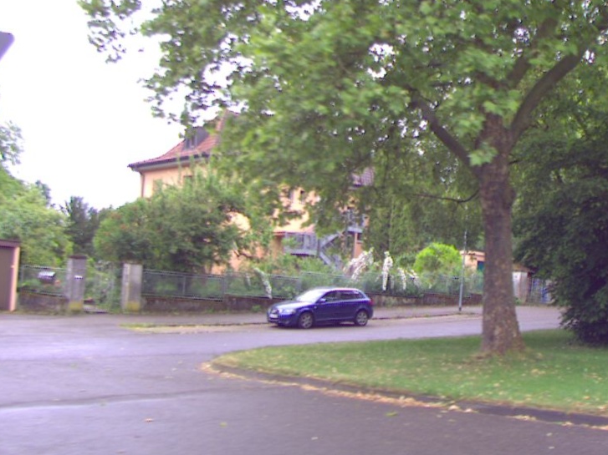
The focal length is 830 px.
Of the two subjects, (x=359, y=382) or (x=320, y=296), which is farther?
(x=320, y=296)

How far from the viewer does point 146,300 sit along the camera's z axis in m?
31.6

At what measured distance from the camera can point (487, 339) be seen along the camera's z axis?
15118mm

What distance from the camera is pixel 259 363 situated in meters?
15.5

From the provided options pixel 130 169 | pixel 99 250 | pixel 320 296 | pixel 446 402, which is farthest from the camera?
pixel 130 169

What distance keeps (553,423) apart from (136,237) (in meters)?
24.0

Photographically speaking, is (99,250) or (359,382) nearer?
(359,382)

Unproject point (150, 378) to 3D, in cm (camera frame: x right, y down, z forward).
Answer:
(-271, 263, 1515)

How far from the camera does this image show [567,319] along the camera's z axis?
19236mm

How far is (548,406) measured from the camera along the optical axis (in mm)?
9829

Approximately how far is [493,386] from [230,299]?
75.6 feet

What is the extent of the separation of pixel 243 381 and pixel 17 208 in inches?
879

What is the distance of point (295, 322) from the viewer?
29.4m

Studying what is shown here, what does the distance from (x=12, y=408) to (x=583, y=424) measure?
7.24 meters

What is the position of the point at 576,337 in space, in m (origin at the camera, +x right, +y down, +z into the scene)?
(6.75, 2.62, 19.82)

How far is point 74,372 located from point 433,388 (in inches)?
290

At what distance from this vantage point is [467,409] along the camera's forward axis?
34.9 ft

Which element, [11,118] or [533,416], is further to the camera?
[11,118]

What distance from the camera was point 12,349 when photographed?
66.1 feet

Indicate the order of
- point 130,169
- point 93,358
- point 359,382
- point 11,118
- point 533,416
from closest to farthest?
point 533,416, point 359,382, point 93,358, point 130,169, point 11,118

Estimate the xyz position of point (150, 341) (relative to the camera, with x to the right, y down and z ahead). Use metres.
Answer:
(-4.16, 3.06, 23.37)

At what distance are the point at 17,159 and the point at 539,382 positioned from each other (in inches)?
2018

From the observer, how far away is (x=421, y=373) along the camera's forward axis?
13.3 metres
